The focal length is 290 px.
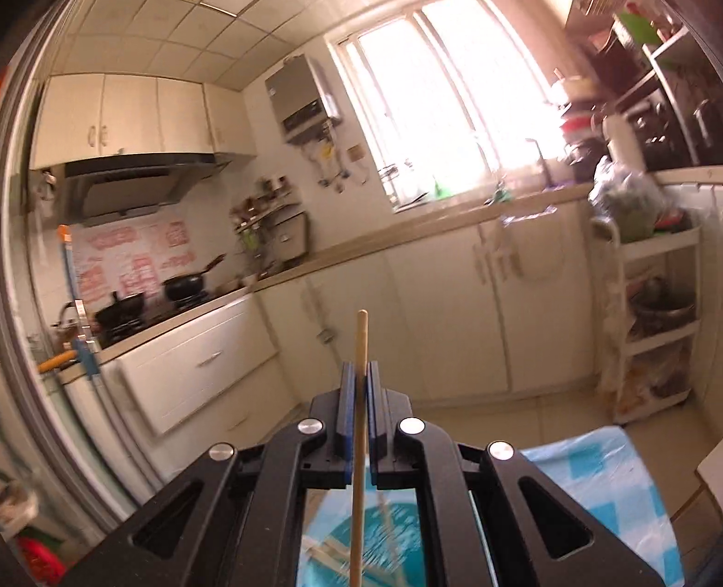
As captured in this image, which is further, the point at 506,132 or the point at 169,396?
the point at 506,132

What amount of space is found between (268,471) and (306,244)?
1.713 meters

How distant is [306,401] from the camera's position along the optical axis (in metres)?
1.483

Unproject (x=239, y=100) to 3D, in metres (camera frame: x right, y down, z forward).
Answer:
(-0.918, -1.471, 1.648)

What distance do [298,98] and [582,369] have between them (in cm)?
195.8

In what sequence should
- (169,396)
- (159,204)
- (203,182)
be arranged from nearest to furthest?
(169,396)
(159,204)
(203,182)

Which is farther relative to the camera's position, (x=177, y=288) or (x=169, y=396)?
(x=177, y=288)

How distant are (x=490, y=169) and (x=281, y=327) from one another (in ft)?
4.445

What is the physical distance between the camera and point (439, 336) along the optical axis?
3.435ft

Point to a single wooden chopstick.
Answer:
(361, 342)

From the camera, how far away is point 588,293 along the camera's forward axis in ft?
2.470

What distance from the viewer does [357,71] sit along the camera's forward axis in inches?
55.25

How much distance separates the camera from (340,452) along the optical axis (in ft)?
0.240

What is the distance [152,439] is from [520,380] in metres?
1.433

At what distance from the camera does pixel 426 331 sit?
106.5cm

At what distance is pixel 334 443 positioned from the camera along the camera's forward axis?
76 mm

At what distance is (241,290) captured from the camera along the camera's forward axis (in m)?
1.315

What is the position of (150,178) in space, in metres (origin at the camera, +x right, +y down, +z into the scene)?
(-1.083, -0.601, 1.081)
